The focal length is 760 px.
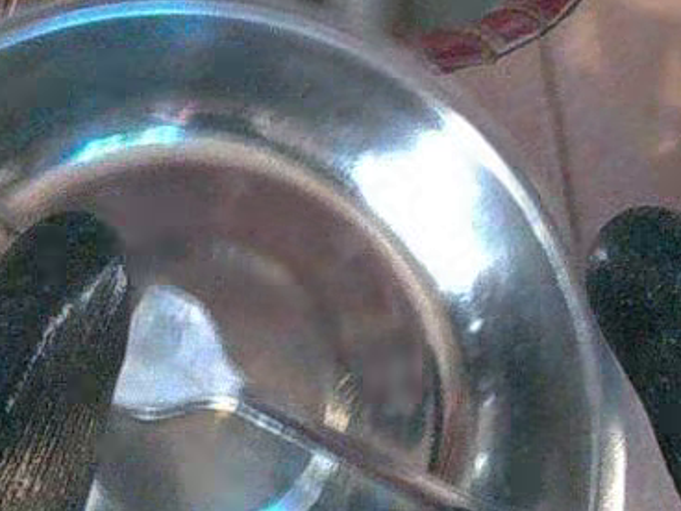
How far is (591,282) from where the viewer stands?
0.105m

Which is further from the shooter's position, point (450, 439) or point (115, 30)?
point (450, 439)

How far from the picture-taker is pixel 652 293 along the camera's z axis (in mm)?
91

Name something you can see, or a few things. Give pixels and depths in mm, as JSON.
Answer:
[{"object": "spoon", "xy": [322, 437], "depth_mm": 158}, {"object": "metal fork", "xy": [267, 410], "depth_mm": 158}]

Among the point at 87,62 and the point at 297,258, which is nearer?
the point at 87,62

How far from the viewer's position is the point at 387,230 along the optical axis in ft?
0.560

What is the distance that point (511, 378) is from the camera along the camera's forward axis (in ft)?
0.541

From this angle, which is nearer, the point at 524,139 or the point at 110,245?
the point at 110,245

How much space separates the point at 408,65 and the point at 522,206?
3.8 cm

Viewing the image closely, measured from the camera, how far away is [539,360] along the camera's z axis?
161 millimetres

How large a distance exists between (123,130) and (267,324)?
0.052 m

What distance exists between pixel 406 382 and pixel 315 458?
0.026 meters

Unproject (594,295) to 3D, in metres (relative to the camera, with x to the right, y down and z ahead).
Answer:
(0.035, 0.005, 0.105)

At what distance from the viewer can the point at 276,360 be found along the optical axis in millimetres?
162

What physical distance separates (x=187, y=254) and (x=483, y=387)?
0.071 meters

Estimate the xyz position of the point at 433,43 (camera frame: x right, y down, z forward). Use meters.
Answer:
(0.027, -0.061, 0.210)

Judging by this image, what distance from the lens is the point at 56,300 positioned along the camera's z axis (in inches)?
2.93

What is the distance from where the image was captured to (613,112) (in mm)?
206
